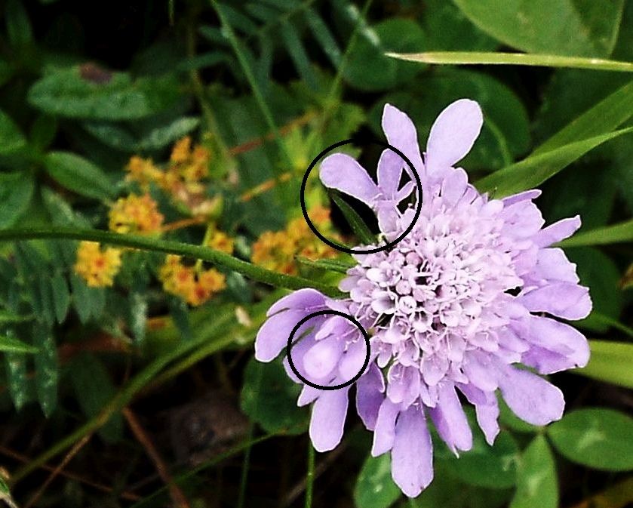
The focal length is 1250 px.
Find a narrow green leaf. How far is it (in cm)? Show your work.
Position in the image: (102, 94)
Edge pixels: (29, 93), (177, 96)
Apparent size = √((177 − 29)² + (96 − 93)²) = 148 px
Physical size ≈ 1.7 cm
Depth = focal length × physical size / apparent size = 1250 × 1.7 / 148 = 14.4 cm
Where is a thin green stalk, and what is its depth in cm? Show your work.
Position in the image: (118, 401)
Edge pixels: (10, 481), (231, 315)
Apparent size = √((231 − 10)² + (481 − 315)²) = 276 px
Physical size ≈ 3.2 cm
Depth = focal length × physical size / apparent size = 1250 × 3.2 / 276 = 14.5 cm
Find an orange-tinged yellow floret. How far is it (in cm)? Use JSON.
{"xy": [293, 244], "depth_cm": 13.6}
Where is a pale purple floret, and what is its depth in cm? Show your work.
Position in the image: (437, 307)
Edge pixels: (394, 479), (479, 108)
Apparent size = √((479 − 394)² + (479 − 108)²) = 381 px
Physical size ≈ 3.3 cm
Depth = focal length × physical size / apparent size = 1250 × 3.3 / 381 = 10.8 cm
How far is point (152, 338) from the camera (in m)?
0.15
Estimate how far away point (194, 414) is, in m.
0.16
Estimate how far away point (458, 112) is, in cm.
11.1
